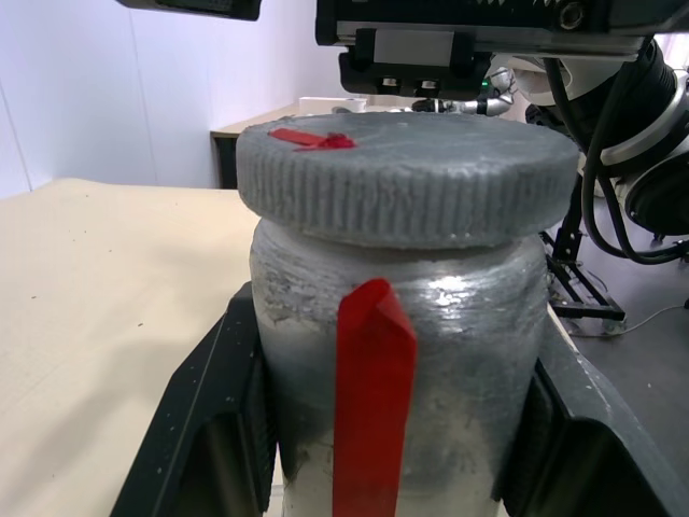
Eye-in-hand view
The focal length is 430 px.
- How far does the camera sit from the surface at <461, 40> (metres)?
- That's 0.081 metres.
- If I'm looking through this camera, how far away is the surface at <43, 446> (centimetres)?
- The camera is 25.1 centimetres from the surface at <43, 446>.
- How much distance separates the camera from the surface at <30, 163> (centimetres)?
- Maybe 69.1 centimetres.
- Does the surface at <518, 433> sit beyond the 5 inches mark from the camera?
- No.
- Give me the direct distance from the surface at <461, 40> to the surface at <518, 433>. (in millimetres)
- About 71 millimetres.
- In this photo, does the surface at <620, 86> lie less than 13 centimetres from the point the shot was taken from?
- No.
